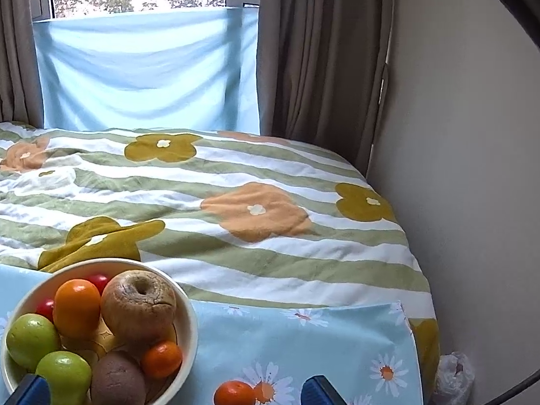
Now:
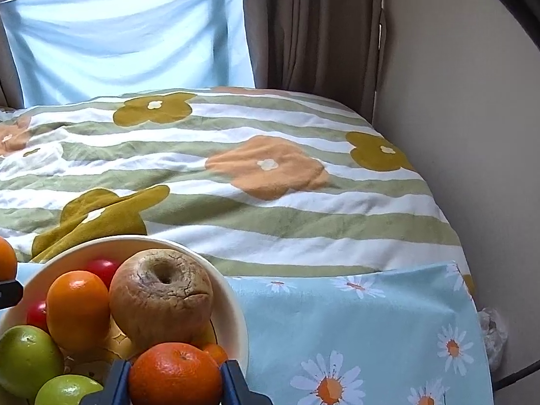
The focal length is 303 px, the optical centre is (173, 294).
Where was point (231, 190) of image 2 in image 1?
[219, 230]
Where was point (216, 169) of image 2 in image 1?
[209, 210]
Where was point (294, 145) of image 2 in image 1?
[283, 193]
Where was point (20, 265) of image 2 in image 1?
[30, 273]
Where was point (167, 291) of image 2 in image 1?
[142, 299]
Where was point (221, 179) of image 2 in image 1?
[212, 220]
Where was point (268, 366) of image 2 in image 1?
[215, 367]
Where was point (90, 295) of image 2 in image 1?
[87, 297]
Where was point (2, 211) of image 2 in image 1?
[15, 224]
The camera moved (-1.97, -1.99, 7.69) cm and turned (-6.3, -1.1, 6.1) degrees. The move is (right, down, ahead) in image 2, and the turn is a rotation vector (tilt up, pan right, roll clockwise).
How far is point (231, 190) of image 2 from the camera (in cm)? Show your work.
Match in image 1: (219, 230)
Lens distortion: too large to triangulate
Depth: about 57.2 cm
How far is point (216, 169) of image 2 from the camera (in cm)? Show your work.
Match in image 1: (209, 210)
Lens distortion: too large to triangulate
Depth: about 64.3 cm
